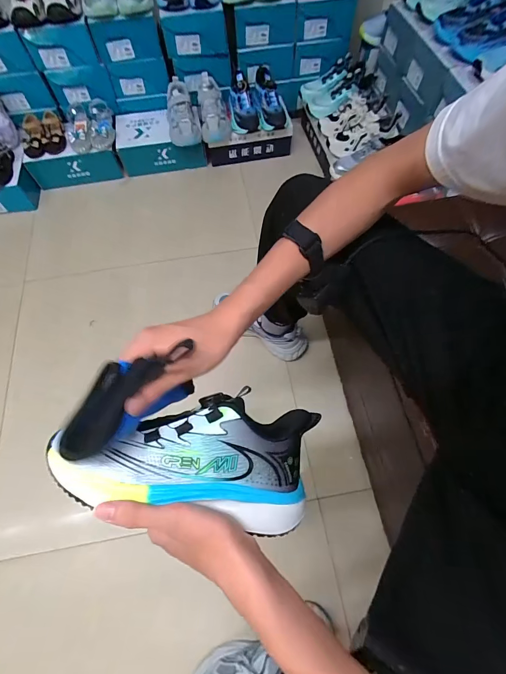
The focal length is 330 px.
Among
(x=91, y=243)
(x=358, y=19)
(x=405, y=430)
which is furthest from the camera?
(x=91, y=243)

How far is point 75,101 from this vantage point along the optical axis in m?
1.233

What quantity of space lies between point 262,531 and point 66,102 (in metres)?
1.637

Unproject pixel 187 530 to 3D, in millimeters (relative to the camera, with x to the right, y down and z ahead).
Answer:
(-55, 162, 273)

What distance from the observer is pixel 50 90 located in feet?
4.056

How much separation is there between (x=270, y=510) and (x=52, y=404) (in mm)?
893

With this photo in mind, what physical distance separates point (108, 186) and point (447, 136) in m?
1.376

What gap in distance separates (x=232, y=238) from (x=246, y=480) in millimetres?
1448

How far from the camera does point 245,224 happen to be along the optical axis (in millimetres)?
1590

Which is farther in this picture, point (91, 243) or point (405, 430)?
point (91, 243)

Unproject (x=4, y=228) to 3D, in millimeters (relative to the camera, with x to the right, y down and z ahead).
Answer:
(-974, -424, 1276)

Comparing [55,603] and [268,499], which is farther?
[55,603]

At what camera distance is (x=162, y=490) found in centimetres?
29.9

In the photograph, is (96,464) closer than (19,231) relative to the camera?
Yes

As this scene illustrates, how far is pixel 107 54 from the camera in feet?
3.854

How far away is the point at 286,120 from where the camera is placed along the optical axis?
1163 mm

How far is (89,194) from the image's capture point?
52.84 inches

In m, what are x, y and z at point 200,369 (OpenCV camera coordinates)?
(-0.051, 0.032, 0.315)

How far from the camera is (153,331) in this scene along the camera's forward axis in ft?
0.999

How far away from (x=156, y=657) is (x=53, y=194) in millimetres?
1521

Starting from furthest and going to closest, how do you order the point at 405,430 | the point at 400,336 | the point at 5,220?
the point at 5,220
the point at 405,430
the point at 400,336

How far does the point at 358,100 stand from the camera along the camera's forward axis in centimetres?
108.4

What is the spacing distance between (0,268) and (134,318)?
28.09 inches
